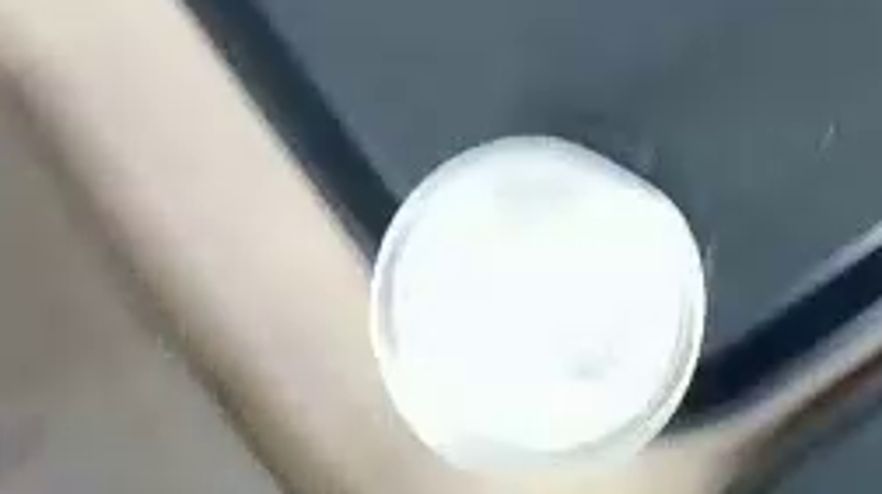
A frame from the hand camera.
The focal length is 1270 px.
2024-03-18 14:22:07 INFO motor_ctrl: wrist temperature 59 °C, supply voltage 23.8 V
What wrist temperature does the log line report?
The log line reports a wrist temperature of 59 °C.
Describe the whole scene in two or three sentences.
A blurry close-up shows a glossy, very bright white round object. Behind it is a dark blue-grey surface with a darker edge, bordered by a pale beige band that forms a corner. A dull grey-brown area fills the lower left.
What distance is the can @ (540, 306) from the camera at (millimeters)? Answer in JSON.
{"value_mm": 191}
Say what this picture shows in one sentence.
A bright white round object sits at the corner where a dark grey surface meets a pale beige border.
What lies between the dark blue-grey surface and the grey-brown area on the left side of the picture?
A pale beige band runs between them, with a darker edge beside the blue-grey surface.
